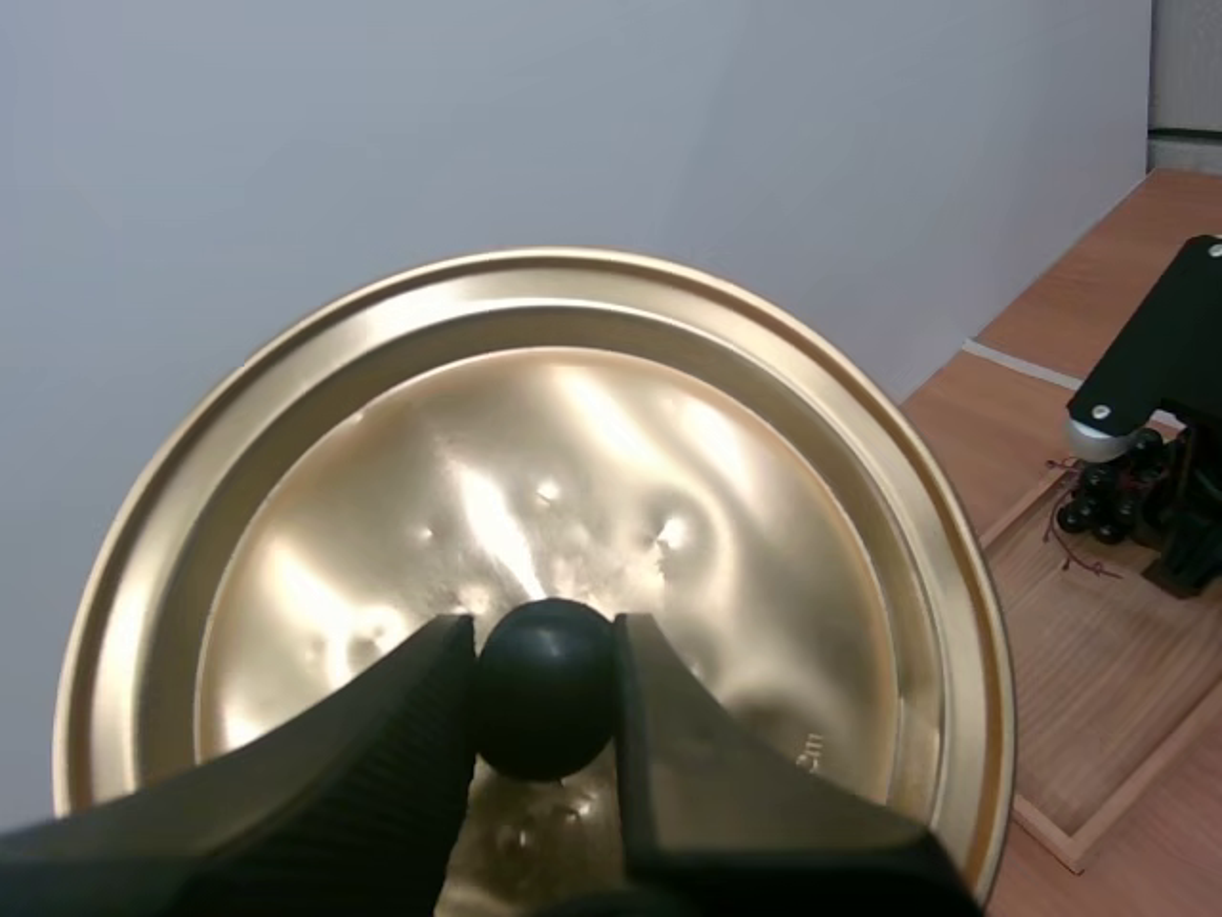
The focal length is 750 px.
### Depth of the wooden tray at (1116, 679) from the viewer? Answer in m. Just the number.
0.43

